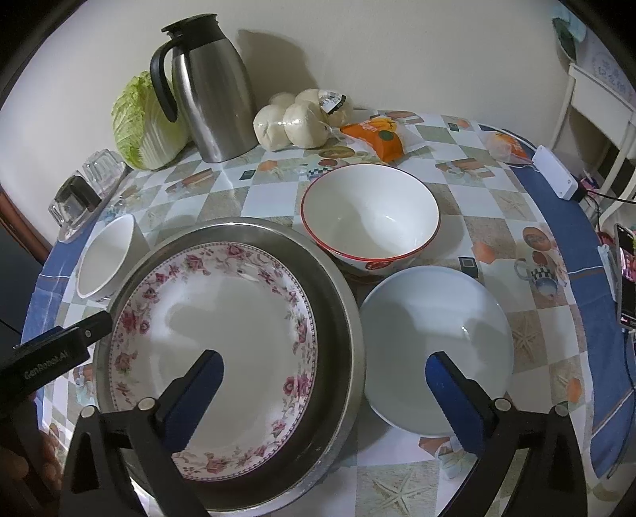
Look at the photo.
dist the point at (296, 111) to the floral plate at (222, 318) (millimetres) ... 294
range to the steel jug at (206, 88) (millimetres) ... 250
the orange packet at (377, 139) range from camera (millimetres) ... 287
more distant of the red-rimmed bowl at (369, 215) / the floral plate at (222, 318) ... red-rimmed bowl
farther target (the steel tray at (342, 318), the pale plain bowl at (433, 342)) ... pale plain bowl
the point at (472, 132) camera range (millimetres) ... 349
the point at (400, 208) farther than the point at (270, 278) by (millimetres) ... 48
